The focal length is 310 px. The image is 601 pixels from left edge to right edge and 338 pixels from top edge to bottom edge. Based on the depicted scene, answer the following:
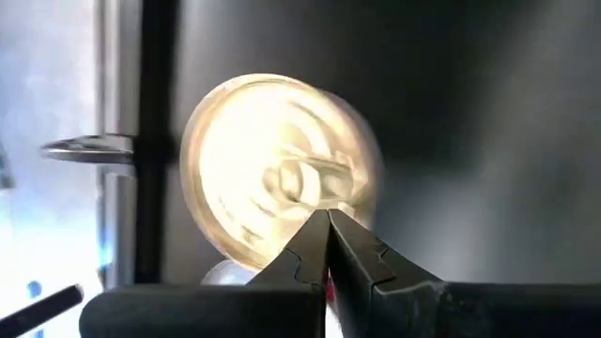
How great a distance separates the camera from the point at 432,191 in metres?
0.144

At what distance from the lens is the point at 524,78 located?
121 millimetres

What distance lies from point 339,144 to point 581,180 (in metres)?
0.098

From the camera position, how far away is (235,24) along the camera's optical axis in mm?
169

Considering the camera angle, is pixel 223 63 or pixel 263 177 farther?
pixel 223 63

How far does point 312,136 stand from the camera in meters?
0.118

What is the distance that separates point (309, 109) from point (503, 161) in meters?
0.087

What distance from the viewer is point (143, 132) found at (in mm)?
199

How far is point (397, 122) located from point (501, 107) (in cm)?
4.2

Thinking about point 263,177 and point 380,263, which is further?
point 263,177

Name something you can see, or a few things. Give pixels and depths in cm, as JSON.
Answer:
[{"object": "gold-lid tin", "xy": [272, 169], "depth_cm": 11.8}]

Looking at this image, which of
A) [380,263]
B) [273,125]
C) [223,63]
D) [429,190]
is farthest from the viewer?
[223,63]

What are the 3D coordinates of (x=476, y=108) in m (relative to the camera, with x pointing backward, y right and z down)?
(-0.130, 0.075, -0.027)

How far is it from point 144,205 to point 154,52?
4.06 inches

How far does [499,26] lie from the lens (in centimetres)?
12.1

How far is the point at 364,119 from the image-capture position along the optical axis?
14.9 cm

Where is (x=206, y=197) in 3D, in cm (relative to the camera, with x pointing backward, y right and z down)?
(-13.0, -4.1, 1.1)

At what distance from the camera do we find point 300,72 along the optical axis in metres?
0.158
